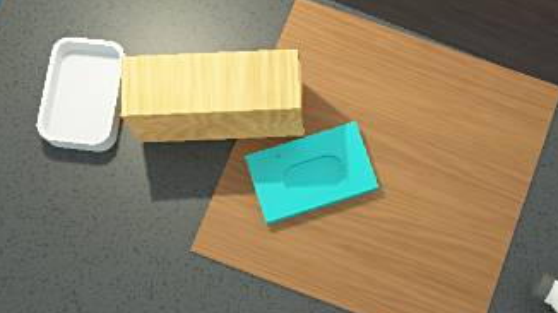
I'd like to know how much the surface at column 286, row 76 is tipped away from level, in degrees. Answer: Approximately 0 deg
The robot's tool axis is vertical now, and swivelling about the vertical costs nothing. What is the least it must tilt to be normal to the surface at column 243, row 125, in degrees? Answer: Approximately 90 deg
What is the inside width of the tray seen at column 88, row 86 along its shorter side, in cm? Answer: Approximately 7 centimetres
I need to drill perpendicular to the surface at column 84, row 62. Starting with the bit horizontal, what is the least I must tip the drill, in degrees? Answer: Approximately 90 deg
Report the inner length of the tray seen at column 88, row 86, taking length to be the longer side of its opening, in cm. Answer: Approximately 12 centimetres
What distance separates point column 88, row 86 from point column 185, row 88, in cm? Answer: Approximately 16 centimetres
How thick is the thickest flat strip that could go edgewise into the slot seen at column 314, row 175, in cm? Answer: Approximately 4 centimetres
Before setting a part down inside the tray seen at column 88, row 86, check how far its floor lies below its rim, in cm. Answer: Approximately 2 centimetres
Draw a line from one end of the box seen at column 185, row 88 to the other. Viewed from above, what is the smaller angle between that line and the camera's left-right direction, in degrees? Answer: Approximately 2 deg
